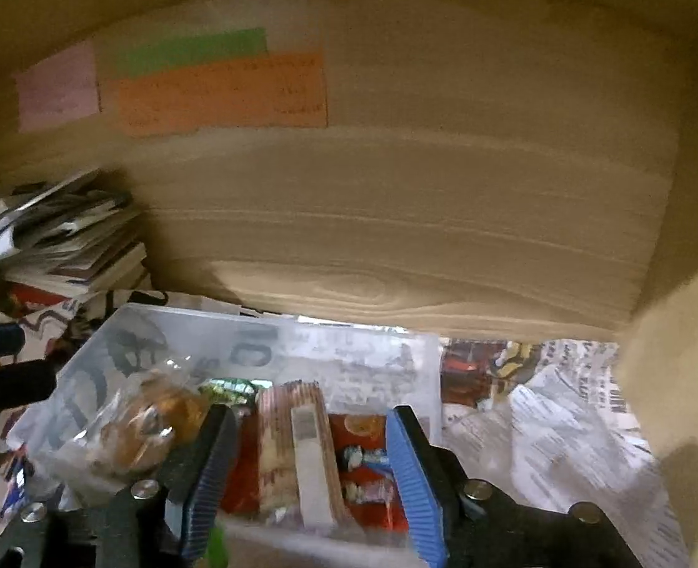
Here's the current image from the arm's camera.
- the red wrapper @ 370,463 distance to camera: 20.9 centimeters
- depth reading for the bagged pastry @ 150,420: 18.9 centimeters
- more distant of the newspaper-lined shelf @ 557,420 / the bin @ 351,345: the bin
